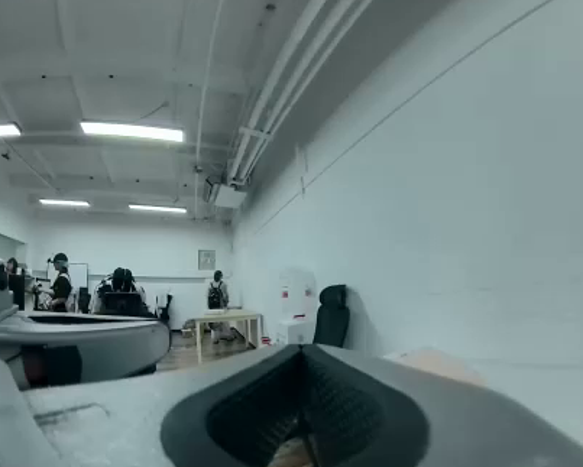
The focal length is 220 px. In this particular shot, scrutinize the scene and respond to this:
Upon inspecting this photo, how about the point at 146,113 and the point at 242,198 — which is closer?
the point at 146,113

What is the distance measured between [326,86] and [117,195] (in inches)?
193.26

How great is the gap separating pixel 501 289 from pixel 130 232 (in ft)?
21.456

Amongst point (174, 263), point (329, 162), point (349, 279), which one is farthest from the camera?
point (174, 263)

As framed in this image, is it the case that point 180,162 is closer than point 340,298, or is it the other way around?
point 340,298

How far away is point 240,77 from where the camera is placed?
91.78 inches

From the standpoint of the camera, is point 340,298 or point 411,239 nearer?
point 411,239

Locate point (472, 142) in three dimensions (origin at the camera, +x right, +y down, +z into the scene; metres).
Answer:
(0.777, -0.398, 0.730)

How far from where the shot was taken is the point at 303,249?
84.43 inches

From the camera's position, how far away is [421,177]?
98.6cm

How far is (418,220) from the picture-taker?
99.6 centimetres

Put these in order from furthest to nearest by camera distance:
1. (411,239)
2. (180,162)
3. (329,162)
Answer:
(180,162)
(329,162)
(411,239)

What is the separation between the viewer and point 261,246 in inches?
133.68

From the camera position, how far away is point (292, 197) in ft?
7.868

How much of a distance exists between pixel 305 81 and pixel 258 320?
10.620ft

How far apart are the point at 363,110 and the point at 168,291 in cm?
548.2

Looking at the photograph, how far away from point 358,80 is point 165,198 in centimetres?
485.2

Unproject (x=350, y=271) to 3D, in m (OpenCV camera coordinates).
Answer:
(0.411, 0.263, 1.468)

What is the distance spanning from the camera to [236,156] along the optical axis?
272.1 cm

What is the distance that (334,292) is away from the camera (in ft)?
4.673

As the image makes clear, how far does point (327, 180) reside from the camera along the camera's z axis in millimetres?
1808

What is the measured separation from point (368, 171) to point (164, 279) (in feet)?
17.535

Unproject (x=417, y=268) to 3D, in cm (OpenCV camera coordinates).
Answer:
(62.6, 17.5, 98.3)
